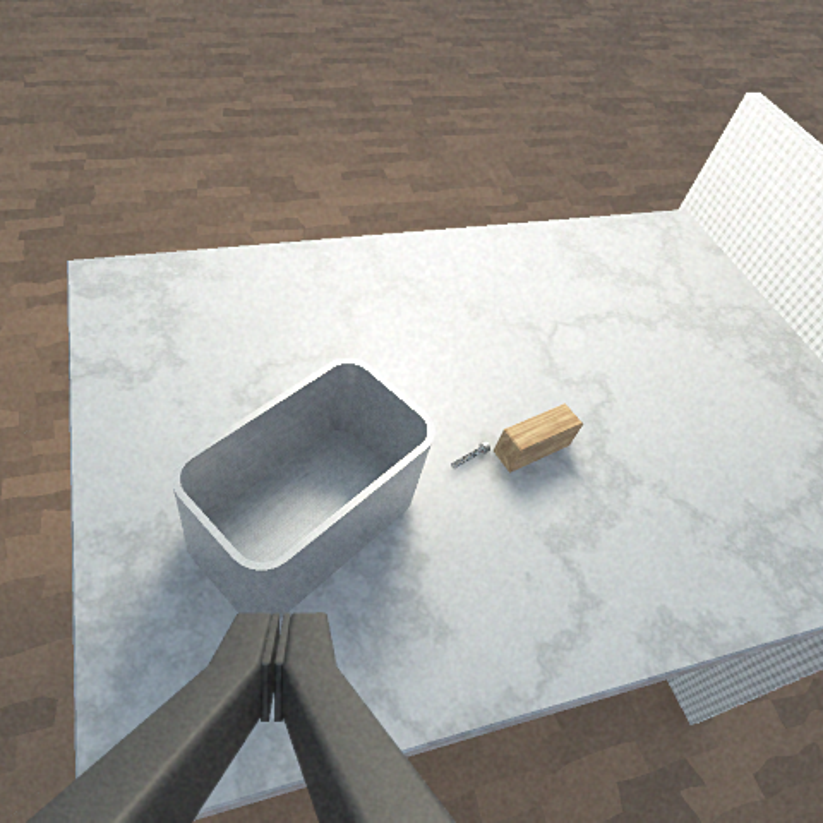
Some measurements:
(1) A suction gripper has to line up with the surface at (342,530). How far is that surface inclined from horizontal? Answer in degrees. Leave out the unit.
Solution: 90
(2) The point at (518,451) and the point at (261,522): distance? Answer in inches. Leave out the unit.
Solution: 9.4
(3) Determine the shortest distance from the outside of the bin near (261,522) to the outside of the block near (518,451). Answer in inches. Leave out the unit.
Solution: 3.7
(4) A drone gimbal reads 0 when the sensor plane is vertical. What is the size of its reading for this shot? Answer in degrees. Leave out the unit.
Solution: 51
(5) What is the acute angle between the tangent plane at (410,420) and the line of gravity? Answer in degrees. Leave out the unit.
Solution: 1
